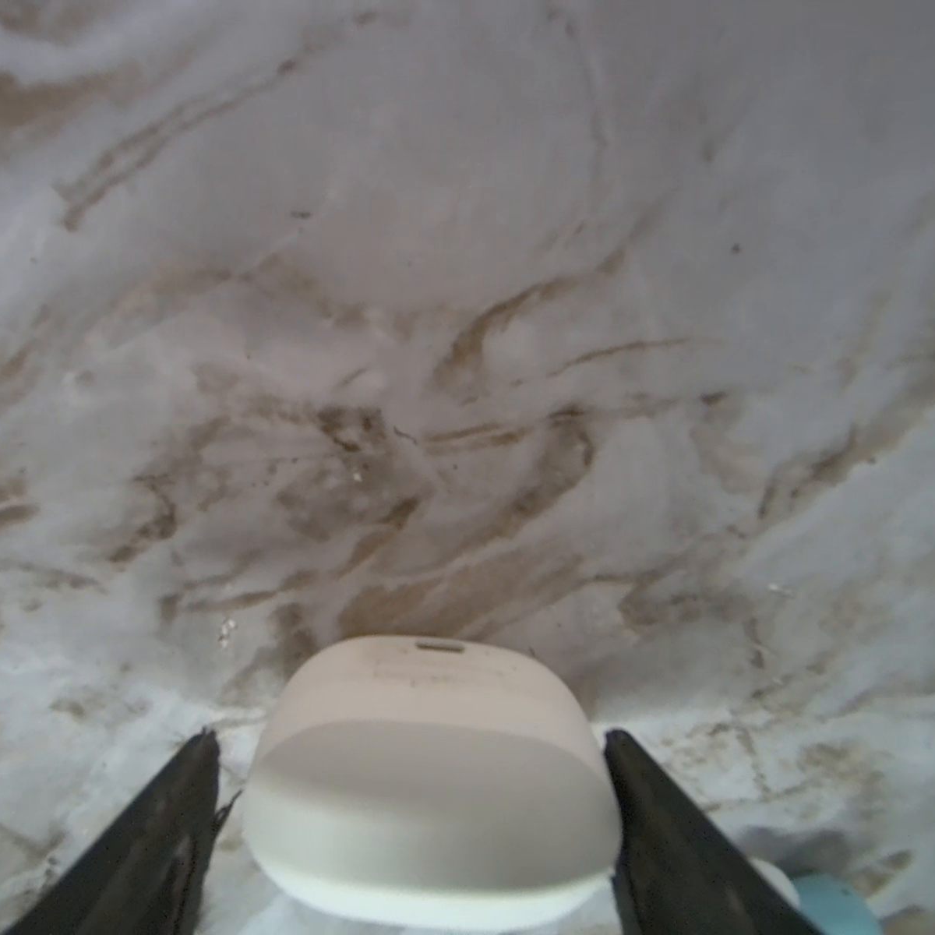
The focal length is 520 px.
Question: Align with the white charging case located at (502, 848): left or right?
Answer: Right

